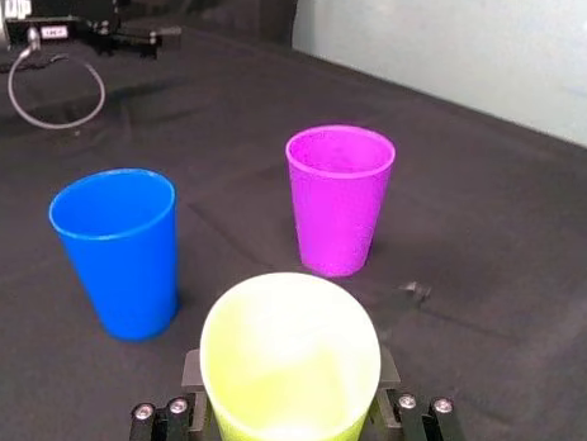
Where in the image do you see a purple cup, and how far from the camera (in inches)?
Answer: column 339, row 199, 11.1 inches
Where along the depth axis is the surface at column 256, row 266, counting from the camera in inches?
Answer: 13.2 inches.
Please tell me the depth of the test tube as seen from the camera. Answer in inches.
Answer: This photo doesn't show any test tube.
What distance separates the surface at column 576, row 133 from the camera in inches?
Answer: 29.1 inches.
